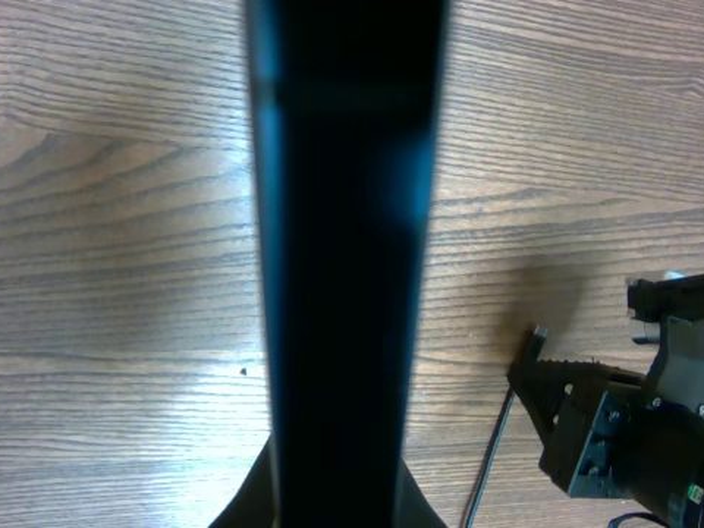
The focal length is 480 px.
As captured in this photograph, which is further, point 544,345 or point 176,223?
point 544,345

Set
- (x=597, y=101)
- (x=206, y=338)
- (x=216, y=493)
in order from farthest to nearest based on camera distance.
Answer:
(x=597, y=101) → (x=216, y=493) → (x=206, y=338)

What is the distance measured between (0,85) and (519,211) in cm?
31.2

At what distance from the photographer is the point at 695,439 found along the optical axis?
0.23 metres

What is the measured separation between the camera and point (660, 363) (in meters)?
0.25

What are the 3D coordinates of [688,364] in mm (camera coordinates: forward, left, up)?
(251, -175, -52)

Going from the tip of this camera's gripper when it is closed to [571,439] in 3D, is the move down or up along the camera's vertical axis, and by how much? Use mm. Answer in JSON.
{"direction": "down", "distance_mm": 59}

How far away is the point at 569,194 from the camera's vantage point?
34.0cm

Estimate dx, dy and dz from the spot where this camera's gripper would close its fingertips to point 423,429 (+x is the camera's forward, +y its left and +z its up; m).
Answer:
(0.251, -0.055, -0.085)

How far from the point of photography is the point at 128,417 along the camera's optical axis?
0.926 feet

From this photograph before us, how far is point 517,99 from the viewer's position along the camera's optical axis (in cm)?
31.3

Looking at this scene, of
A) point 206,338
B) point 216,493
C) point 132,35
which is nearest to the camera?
point 132,35

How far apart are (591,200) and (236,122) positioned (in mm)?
252

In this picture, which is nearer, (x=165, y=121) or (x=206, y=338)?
(x=165, y=121)

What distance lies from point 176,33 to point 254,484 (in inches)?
9.94

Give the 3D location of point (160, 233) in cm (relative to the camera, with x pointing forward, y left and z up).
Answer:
(26.7, 10.9, 1.7)

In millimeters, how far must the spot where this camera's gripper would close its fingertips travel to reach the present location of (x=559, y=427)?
214

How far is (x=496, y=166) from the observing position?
319 millimetres

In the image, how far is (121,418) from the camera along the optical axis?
281mm

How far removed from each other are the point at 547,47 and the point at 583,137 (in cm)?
6.6

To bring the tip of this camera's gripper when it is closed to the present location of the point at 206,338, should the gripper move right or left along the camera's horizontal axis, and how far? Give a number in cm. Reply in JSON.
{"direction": "left", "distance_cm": 8.5}

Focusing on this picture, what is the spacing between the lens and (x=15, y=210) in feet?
0.80

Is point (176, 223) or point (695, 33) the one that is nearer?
point (176, 223)

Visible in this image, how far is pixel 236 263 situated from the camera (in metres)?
0.28

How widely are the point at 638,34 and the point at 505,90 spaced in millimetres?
109

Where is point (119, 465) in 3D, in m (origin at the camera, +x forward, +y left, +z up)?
(0.287, 0.143, -0.124)

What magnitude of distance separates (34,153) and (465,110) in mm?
248
